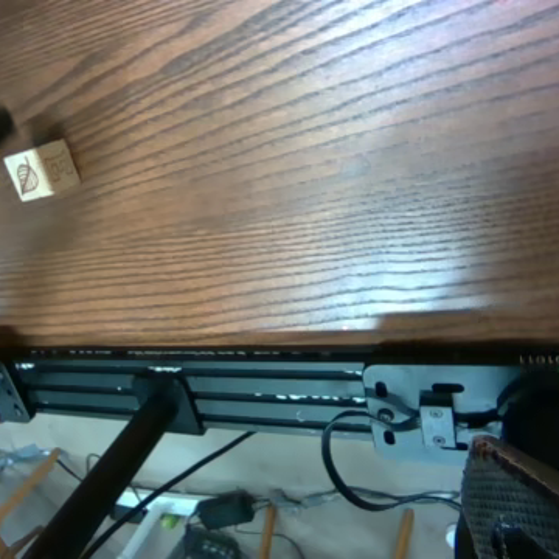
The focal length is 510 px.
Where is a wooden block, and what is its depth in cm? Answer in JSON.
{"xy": [41, 168], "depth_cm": 31.9}
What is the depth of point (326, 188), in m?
0.279
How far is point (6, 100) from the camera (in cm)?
34.2
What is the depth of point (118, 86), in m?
0.303
